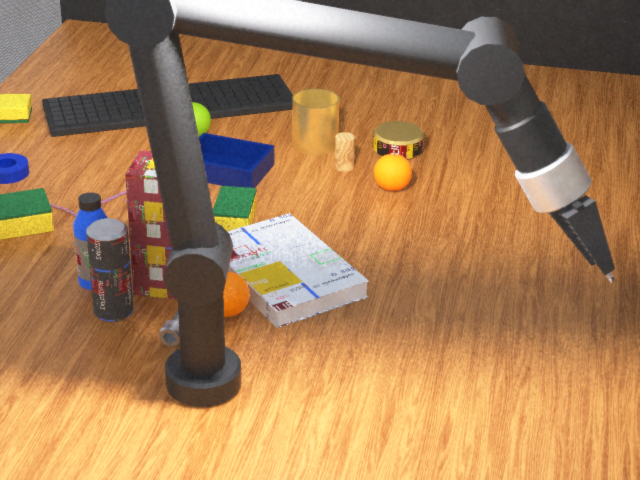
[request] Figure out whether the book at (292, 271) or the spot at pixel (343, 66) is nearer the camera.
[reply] The book at (292, 271) is closest.
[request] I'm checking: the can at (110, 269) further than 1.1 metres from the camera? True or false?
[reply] true
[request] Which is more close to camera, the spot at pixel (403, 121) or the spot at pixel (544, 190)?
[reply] It looks like the spot at pixel (544, 190) is nearer.
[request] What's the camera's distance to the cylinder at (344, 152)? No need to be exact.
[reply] About 2.1 metres.
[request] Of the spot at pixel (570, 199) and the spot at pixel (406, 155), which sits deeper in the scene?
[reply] the spot at pixel (406, 155)
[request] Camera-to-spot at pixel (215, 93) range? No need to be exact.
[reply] The depth is 2.3 metres.
